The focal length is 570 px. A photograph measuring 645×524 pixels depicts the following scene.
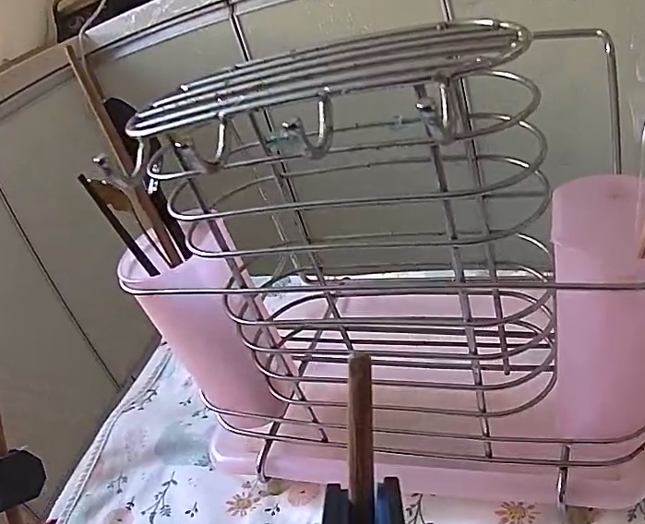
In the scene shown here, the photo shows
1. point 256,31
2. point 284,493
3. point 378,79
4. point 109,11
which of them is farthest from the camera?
point 109,11

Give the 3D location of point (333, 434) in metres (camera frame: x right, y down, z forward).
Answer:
(0.006, 0.097, 0.310)

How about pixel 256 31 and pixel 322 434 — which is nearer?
pixel 322 434

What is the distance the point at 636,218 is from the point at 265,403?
0.228 metres

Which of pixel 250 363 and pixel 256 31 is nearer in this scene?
pixel 250 363

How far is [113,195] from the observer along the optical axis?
294 millimetres

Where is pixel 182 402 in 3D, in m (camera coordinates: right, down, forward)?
(-0.112, 0.108, 0.431)

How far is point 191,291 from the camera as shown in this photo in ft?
0.881

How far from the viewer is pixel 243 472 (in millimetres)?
332

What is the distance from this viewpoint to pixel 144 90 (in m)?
1.167

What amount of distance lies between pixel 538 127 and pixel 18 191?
976mm

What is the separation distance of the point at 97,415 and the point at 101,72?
754 mm

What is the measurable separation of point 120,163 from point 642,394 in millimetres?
280

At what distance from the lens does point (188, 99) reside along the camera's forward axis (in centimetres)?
21.7

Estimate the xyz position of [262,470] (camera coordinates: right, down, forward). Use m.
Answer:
(-0.037, 0.122, 0.320)

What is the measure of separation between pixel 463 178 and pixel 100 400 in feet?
2.914

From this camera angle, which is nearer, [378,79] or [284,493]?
[378,79]

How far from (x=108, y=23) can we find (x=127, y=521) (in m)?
1.063

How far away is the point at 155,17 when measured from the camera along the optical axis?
1056 mm

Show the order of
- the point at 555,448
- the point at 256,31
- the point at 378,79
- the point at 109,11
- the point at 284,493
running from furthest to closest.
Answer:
1. the point at 109,11
2. the point at 256,31
3. the point at 284,493
4. the point at 555,448
5. the point at 378,79

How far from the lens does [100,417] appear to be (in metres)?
1.134

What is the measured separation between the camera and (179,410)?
0.422 meters

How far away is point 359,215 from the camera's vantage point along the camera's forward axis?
1.207m
